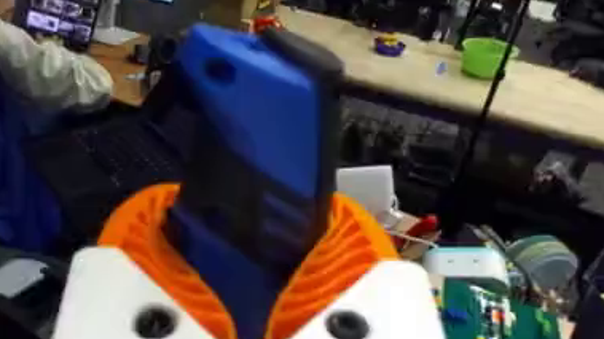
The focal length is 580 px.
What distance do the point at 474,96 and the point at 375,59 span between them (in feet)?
1.43

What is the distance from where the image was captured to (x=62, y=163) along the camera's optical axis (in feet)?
3.37

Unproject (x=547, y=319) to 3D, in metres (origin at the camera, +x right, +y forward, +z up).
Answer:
(0.343, 0.872, -0.212)

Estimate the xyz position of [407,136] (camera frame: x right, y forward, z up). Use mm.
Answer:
(565, 3283, 183)

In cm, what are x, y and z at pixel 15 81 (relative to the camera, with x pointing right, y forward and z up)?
(-71.6, 138.6, 22.0)

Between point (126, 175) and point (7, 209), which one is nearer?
point (126, 175)

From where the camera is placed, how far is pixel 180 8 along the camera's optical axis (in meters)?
2.25

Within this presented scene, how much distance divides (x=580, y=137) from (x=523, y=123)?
0.615 ft

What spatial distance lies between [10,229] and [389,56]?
1718 millimetres

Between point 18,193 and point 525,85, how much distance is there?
2061 mm

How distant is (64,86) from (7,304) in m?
1.14

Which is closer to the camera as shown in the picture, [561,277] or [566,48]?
[561,277]

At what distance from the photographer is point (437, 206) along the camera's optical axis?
101.06 inches

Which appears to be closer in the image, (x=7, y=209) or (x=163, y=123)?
(x=163, y=123)

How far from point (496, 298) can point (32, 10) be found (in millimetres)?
1745

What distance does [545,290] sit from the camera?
112.7cm

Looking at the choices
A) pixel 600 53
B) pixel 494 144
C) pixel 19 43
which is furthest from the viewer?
pixel 600 53

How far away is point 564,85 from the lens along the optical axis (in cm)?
271.9

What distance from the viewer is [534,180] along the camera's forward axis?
267.6 cm

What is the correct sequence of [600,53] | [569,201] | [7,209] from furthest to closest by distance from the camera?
[600,53] → [569,201] → [7,209]

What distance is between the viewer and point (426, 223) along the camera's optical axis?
1169mm

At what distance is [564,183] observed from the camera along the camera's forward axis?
2.66 metres

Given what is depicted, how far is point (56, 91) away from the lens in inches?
55.72
